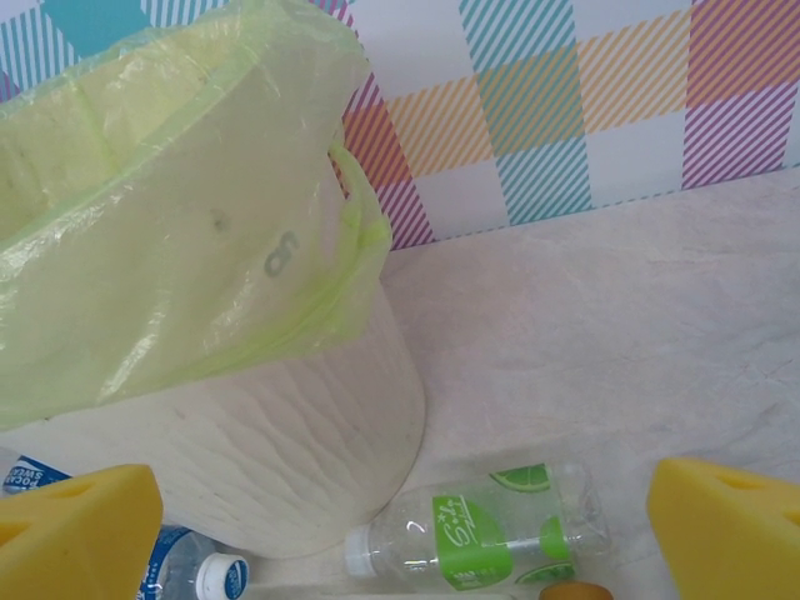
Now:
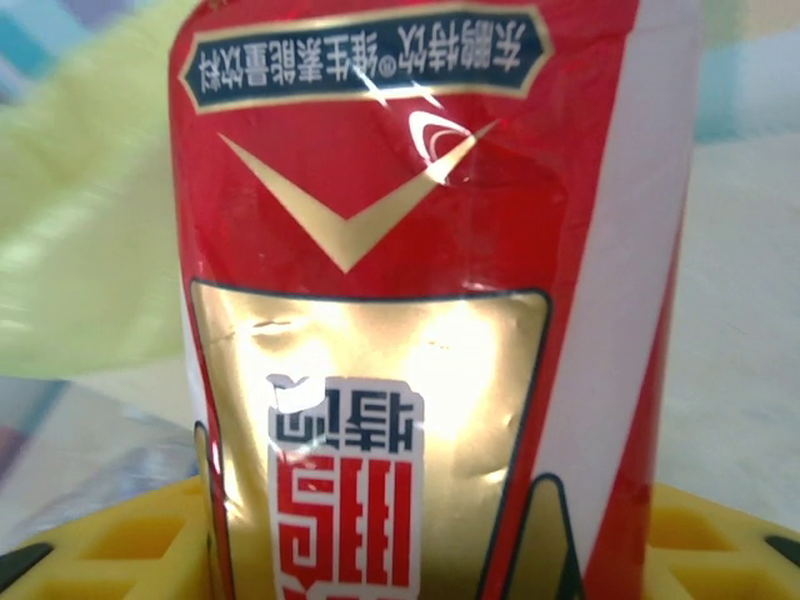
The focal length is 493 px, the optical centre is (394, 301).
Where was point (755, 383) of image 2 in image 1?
[653, 401]
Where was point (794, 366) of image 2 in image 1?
[679, 383]
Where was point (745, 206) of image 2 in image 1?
[615, 260]
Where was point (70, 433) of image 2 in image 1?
out of view
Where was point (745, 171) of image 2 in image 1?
[609, 234]
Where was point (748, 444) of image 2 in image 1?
[659, 454]
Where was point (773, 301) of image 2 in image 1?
[652, 333]
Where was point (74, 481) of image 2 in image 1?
out of view
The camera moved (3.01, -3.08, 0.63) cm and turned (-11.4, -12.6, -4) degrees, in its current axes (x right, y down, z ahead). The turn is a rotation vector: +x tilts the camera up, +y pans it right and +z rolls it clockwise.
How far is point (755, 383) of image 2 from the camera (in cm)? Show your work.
Match in image 1: (653, 401)
Lens distortion: small
Corrected for the turn = (653, 401) rotated by (11.4, 12.6, 4) degrees = (797, 333)
Shift in y = 333 - 383 = -50 px
Pixels from centre = 333 - 301 = 32 px
Depth = (focal length * move down - pixels from centre * move ahead) / shift = (493 * (-3.08) - 32 * 0.63) / (-50) = (-1518.44 - 20.16) / (-50) = -1538.6 / (-50) = 30.8 cm
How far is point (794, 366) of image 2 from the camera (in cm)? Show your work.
Match in image 1: (679, 383)
Lens distortion: small
Corrected for the turn = (679, 383) rotated by (11.4, 12.6, 4) degrees = (836, 316)
Shift in y = 316 - 366 = -50 px
Pixels from centre = 316 - 301 = 15 px
Depth = (focal length * move down - pixels from centre * move ahead) / shift = (493 * (-3.08) - 15 * 0.63) / (-50) = (-1518.44 - 9.45) / (-50) = -1527.89 / (-50) = 30.6 cm
